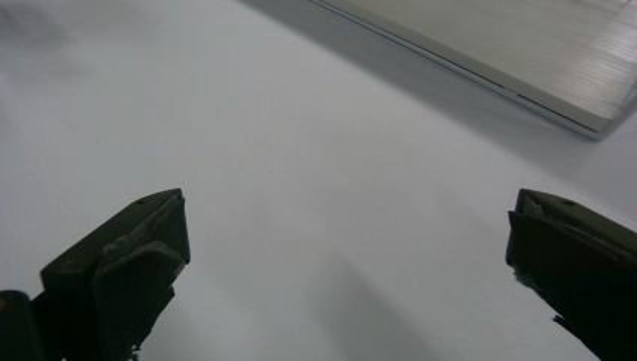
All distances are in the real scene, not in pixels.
Between the point at [86, 125] and the point at [445, 148], the distance is 0.230 m.
The distance between the lens and the point at [445, 148] is 0.199 m.
In this image, the depth of the point at [478, 197] is roughly 0.178 m.
From the camera's viewpoint, the farther of the point at [377, 187] and the point at [373, 262] is the point at [377, 187].
As for the point at [403, 229] and the point at [410, 60], the farther away is the point at [410, 60].
